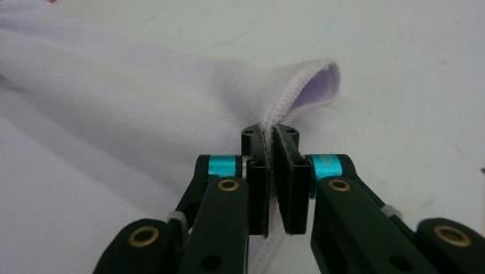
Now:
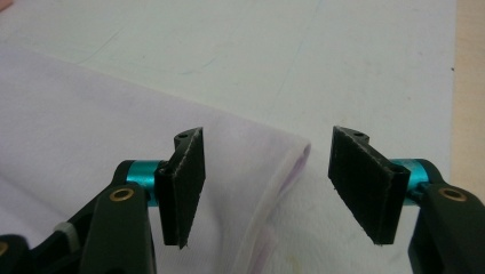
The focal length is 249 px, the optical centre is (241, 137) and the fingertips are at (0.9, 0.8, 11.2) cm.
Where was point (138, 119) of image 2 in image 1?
[176, 76]
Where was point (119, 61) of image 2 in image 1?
[158, 34]
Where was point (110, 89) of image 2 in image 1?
[150, 55]
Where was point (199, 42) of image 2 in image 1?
[232, 19]
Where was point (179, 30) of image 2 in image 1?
[212, 9]
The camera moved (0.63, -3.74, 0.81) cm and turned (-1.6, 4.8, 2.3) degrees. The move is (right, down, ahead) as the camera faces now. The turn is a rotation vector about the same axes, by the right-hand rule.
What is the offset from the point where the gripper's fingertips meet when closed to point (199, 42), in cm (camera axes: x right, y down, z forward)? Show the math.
In image 1: (232, 19)
Lens distortion: small
With the camera's turn undone = (232, 19) rotated by (1.6, -4.8, -2.3) degrees = (206, 10)
Disparity in y = 10 - 42 = -32 px
Pixels from centre = 10 - 137 = -127 px
Depth = (focal length × move down - pixels from centre × move ahead) / disparity = (249 × (-3.74) - (-127) × 0.81) / (-32) = (-931.26 - (-102.87)) / (-32) = -828.39 / (-32) = 25.9 cm
Right of the camera = (x - centre x) × depth / focal length = (199 - 241) × 25.9 / 249 = -4.4 cm
Down from the camera = (y - centre y) × depth / focal length = (42 - 137) × 25.9 / 249 = -9.9 cm
From the fingertips = (right, down, depth) - fingertips = (-4.4, -9.9, 25.9) - (0.9, 0.8, 11.2) = (-5.3, -10.7, 14.7) cm
If I closed now, would that point be between the fingertips? no
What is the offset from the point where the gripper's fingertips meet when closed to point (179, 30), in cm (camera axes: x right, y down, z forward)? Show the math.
In image 1: (212, 9)
Lens distortion: small
With the camera's turn undone = (212, 9) rotated by (1.6, -4.8, -2.3) degrees = (185, 0)
Disparity in y = 0 - 30 = -30 px
Pixels from centre = 0 - 137 = -137 px
Depth = (focal length × move down - pixels from centre × move ahead) / disparity = (249 × (-3.74) - (-137) × 0.81) / (-30) = (-931.26 - (-110.97)) / (-30) = -820.29 / (-30) = 27.3 cm
Right of the camera ≈ -6.9 cm
Down from the camera ≈ -11.9 cm
From the fingertips = (right, down, depth) - fingertips = (-6.9, -11.9, 27.3) - (0.9, 0.8, 11.2) = (-7.8, -12.7, 16.1) cm
If I closed now, would that point be between the fingertips? no
